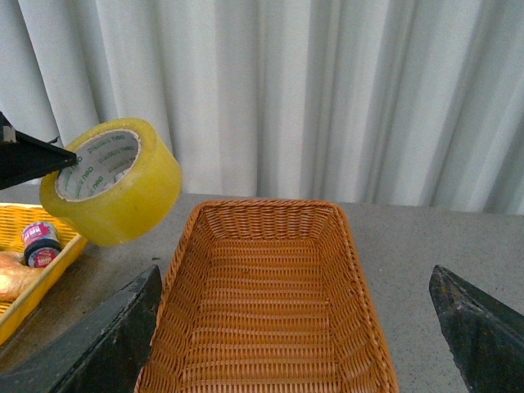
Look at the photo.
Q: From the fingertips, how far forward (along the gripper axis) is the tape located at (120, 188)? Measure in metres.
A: 0.139m
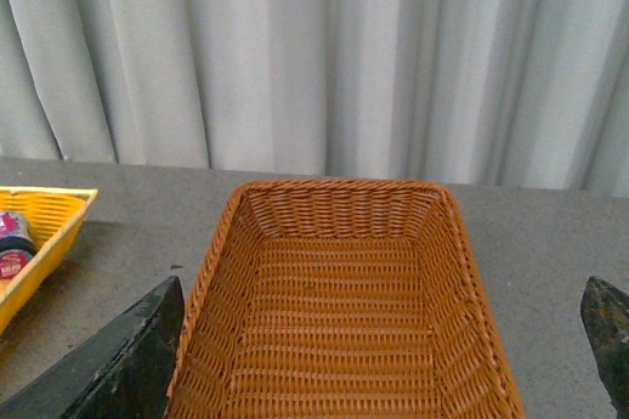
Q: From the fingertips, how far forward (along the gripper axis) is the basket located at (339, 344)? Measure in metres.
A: 0.222m
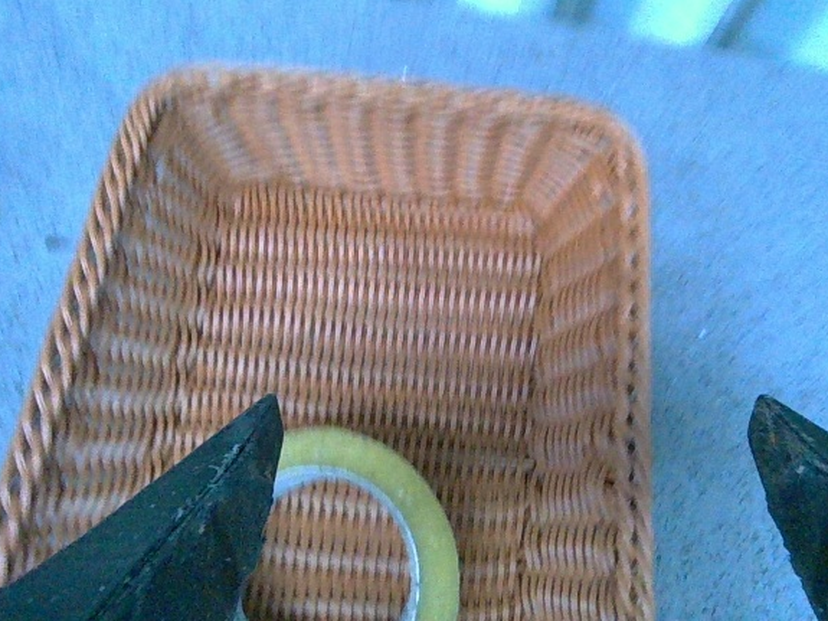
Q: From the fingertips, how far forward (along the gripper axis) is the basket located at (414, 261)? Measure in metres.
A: 0.191m
